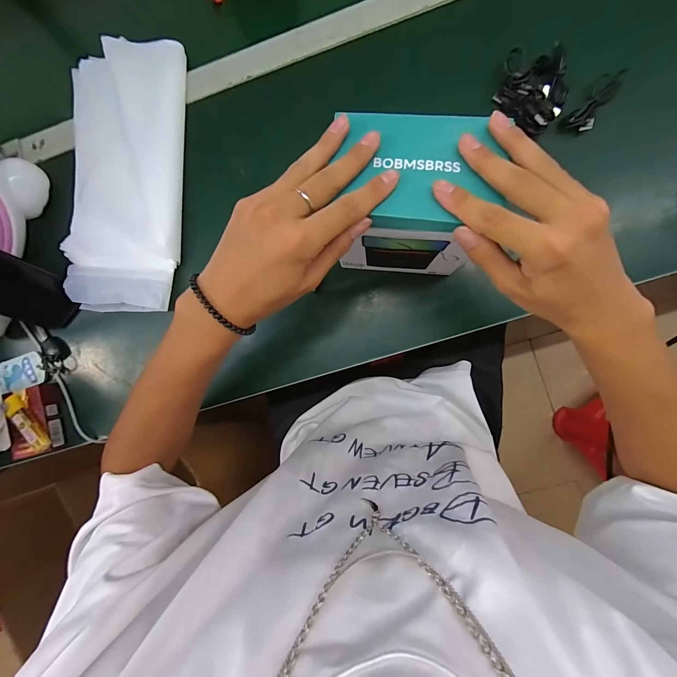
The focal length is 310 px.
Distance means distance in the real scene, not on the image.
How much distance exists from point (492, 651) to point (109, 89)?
66.0 cm

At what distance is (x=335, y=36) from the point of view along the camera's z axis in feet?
1.288

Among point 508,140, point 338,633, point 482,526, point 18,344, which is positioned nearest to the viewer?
point 338,633

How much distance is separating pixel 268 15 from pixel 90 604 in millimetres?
735

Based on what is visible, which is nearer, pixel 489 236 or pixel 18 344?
pixel 489 236

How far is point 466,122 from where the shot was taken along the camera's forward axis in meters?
0.231

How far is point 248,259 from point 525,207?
195 millimetres

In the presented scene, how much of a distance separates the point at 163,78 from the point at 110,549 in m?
0.529

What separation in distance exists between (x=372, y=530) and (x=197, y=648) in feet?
0.492

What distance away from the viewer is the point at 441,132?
0.769 ft

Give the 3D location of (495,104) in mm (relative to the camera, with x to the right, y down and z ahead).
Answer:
(188, -279, 373)

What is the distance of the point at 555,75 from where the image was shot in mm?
352

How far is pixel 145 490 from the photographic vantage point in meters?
0.299

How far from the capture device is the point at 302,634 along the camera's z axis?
0.195 m

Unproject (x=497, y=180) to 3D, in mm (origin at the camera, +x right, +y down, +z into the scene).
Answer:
(113, -112, 221)

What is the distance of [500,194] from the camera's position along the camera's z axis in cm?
22.2

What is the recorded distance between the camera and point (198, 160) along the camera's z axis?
412 millimetres

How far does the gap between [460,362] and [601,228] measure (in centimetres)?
36.2

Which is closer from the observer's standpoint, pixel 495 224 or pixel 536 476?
pixel 495 224

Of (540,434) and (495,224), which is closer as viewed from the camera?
(495,224)

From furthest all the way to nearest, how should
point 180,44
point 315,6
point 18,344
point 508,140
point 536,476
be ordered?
point 536,476 → point 315,6 → point 18,344 → point 180,44 → point 508,140

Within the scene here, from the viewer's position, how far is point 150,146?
0.396 m

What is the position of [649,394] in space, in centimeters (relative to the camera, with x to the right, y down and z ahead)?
(26.6, 4.8, 26.8)
